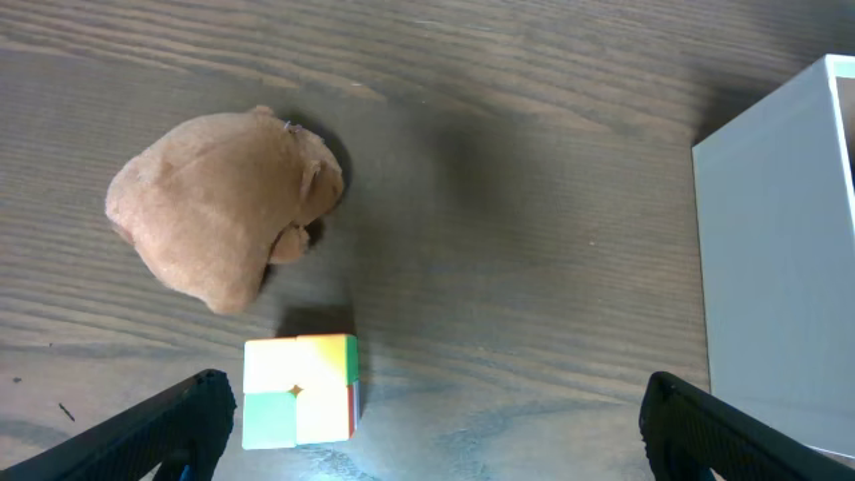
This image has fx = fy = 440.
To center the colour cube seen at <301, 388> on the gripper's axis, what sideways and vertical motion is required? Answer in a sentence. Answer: It's 61 millimetres left and 80 millimetres down in the gripper's frame.
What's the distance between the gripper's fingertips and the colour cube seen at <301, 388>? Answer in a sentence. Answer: The Euclidean distance from the gripper fingertips to the colour cube seen at <301, 388> is 130 millimetres.
